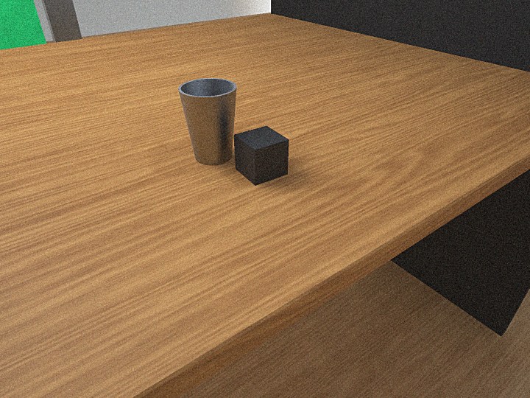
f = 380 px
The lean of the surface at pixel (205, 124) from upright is 6 degrees.
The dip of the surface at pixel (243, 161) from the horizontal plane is 90 degrees.
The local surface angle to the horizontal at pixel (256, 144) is 1 degree.
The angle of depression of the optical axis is 35 degrees.
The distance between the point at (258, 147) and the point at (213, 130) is 6.5 cm.
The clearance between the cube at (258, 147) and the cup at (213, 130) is 1.5 cm.
